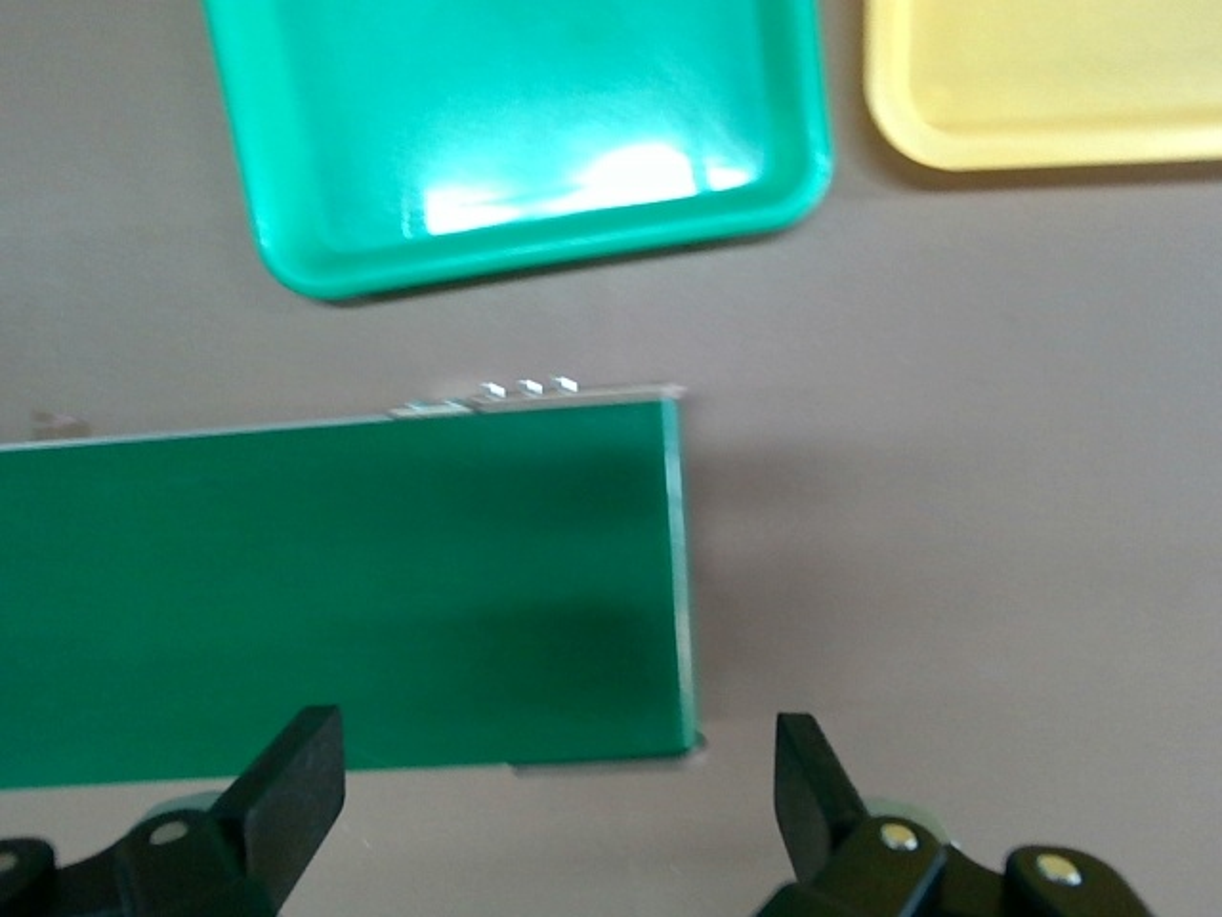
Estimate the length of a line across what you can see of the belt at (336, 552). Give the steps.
Physical size ~ 14.7 cm
Opposite edges: (328, 422), (350, 767)
Size in the image = sqrt((350 - 328)**2 + (767 - 422)**2) = 346 px
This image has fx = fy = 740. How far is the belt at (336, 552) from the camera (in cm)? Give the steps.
Distance = focal length * physical size / size in the image = 740 * 14.7 / 346 = 31.4 cm
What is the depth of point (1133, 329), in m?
0.34
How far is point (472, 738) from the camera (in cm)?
30.9
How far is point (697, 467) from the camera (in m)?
0.36
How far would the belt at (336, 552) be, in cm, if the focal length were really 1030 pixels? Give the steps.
Distance = focal length * physical size / size in the image = 1030 * 14.7 / 346 = 43.8 cm
